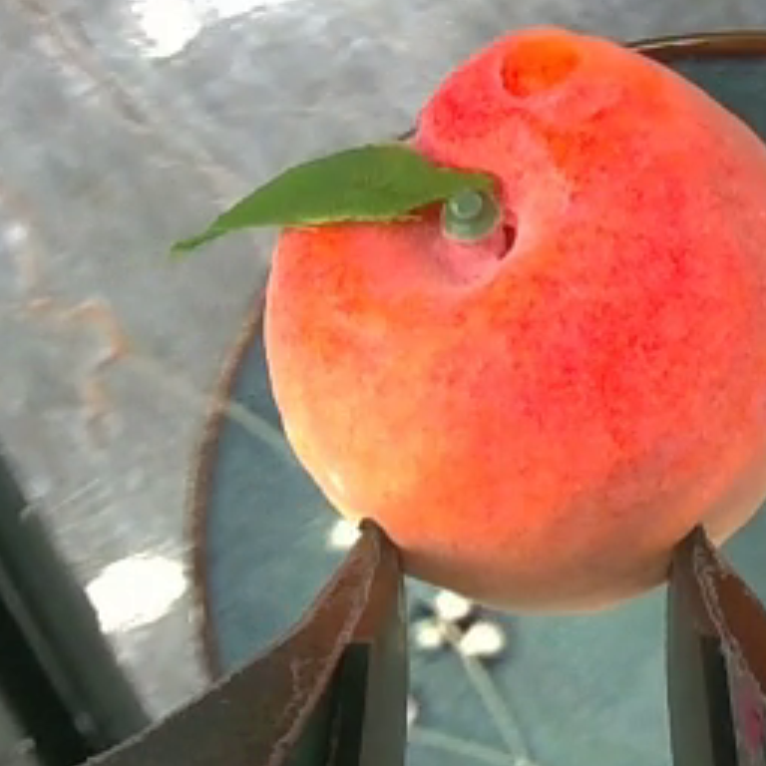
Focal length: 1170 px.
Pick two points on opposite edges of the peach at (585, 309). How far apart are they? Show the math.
Real span ≈ 6.6 cm
Edges: (366, 517), (762, 142)
Span in the image = √((762 - 366)² + (517 - 142)²) = 545 px
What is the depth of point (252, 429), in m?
0.225
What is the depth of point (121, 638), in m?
0.275
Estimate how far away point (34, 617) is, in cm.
28.3
